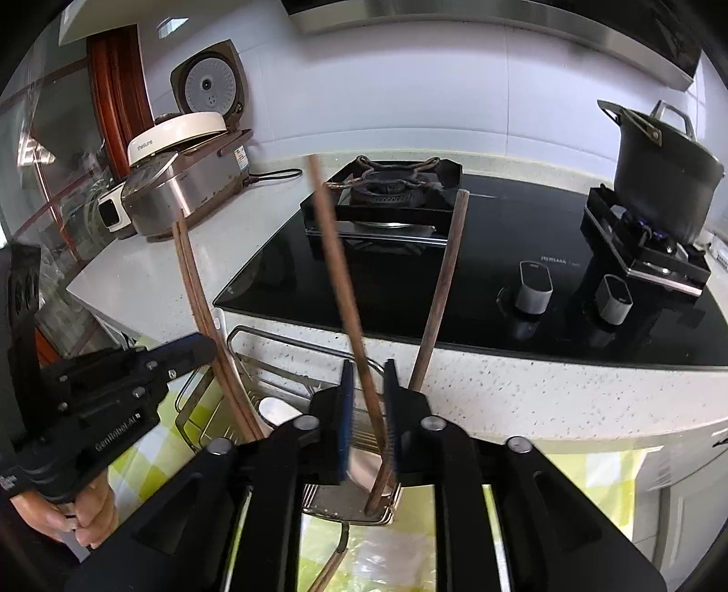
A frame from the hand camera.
The white spoon at (277, 410) vs the surface at (568, 255): is the first one farther from the camera? Reply YES or NO.
=> NO.
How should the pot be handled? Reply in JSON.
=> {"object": "pot", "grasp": "side handles", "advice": "Treat it as hot, keep it level and lift it slowly."}
Quick one: how much further out is the surface at (493, 201) than the black cooktop at (482, 291), in mm?
=> 155mm.
What's nearer the camera in this picture, the surface at (187, 169) or the holder at (351, 508)?
=> The holder at (351, 508).
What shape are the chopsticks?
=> They are long, thin sticks.
Distance between the black cooktop at (482, 291) and the white spoon at (277, 410) please
[mm]
=> 221mm.
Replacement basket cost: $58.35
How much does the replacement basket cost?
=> $58.35
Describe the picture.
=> A black robotic gripper reaches toward wooden chopsticks in a wire basket, with a kitchen counter, a gas cooktop and a dark pot behind it.
